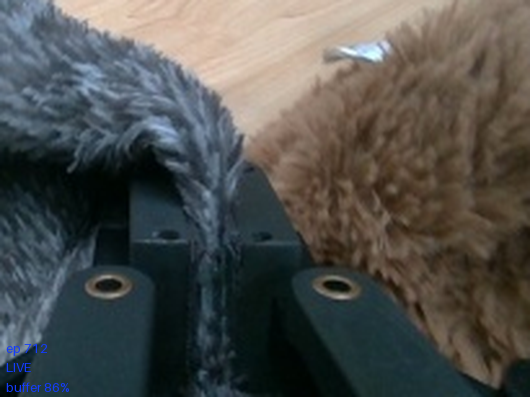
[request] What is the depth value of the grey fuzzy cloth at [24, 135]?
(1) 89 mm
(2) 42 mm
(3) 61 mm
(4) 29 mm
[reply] 1
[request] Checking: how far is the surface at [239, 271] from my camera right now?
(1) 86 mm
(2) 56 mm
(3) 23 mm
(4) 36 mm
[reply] 1
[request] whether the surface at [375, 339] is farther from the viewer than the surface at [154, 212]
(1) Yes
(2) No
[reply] 2
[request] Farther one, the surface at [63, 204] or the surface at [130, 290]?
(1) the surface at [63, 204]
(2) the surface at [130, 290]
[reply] 1
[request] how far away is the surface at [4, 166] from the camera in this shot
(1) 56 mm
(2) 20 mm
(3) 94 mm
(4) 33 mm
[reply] 3
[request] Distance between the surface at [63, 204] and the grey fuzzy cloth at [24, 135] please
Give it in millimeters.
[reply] 16 mm.
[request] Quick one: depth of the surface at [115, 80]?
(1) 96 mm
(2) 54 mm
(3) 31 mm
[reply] 1
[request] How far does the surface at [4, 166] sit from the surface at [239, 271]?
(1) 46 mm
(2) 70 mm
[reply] 1
